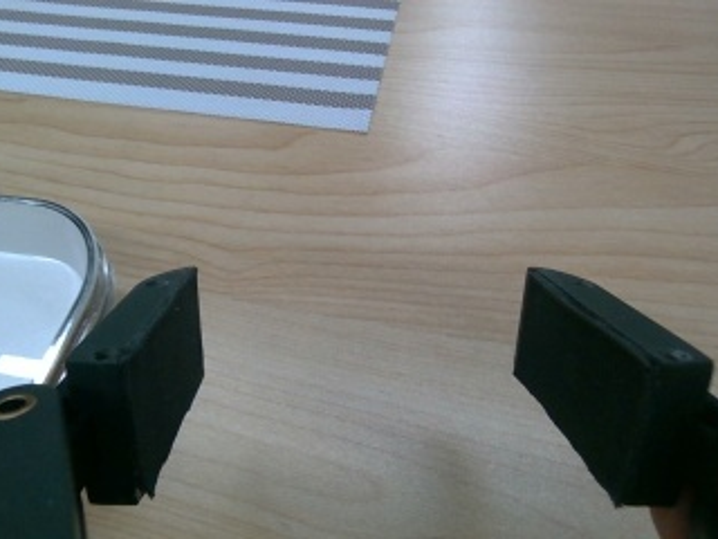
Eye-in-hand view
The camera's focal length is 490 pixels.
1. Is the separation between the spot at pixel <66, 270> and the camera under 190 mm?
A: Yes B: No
A
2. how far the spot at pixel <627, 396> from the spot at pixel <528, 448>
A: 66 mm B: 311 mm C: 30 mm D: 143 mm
A
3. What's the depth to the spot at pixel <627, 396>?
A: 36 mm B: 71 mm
B
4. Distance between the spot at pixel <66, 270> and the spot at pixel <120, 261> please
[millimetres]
17 mm.
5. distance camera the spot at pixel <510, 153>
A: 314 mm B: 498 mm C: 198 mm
C
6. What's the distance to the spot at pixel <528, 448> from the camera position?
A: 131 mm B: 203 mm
A
